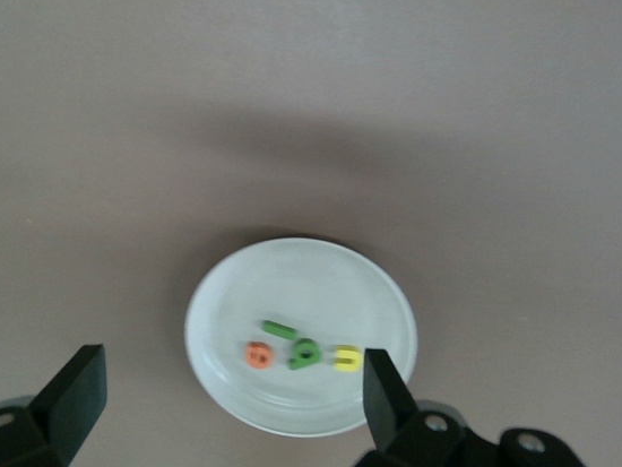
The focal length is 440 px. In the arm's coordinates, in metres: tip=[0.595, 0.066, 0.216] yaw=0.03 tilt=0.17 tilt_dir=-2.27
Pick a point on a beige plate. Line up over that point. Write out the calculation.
Beige plate: at (299, 275)
Going straight down, the gripper lands at: (281, 205)
Error right in the picture ≈ 0.015 m
Error up in the picture ≈ -0.062 m
Picture right, in the arm's axes = (cos(yaw), sin(yaw)) = (cos(0.03), sin(0.03)) = (1.000, 0.030)
Picture up, in the arm's axes = (-sin(yaw), cos(yaw)) = (-0.030, 1.000)
Move = error right * picture right + error up * picture up = 0.015 * (1.000, 0.030) + (-0.062) * (-0.030, 1.000) = (0.017, -0.062) m
New position = tip + move = (0.595, 0.066) + (0.017, -0.062) = (0.612, 0.004) m
Distance to move = sqrt(0.017^2 + (-0.062)^2) = 0.064 m
Already lined up (within 0.02 m)? 0.064 >= 0.02, so no
